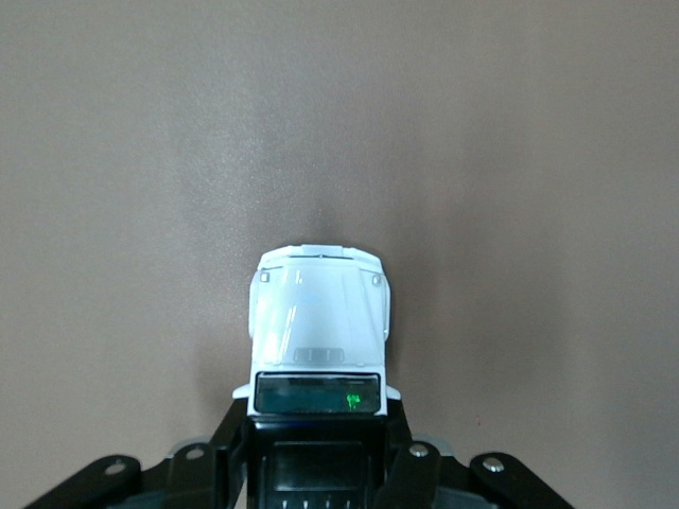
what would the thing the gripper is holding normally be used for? playing with
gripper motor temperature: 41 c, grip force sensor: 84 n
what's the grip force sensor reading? 84 n
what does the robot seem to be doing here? gripping a toy vehicle
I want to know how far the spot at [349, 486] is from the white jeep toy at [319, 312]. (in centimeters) 5.4
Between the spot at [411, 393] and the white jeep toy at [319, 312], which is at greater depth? spot at [411, 393]
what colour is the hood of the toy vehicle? the hood is white.
